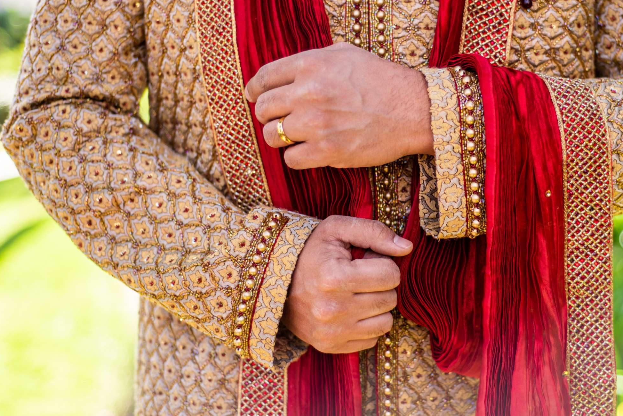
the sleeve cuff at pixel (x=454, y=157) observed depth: 23.7 inches
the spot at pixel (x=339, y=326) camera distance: 24.1 inches
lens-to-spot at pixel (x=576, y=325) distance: 24.9 inches
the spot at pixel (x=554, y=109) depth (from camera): 24.5 inches
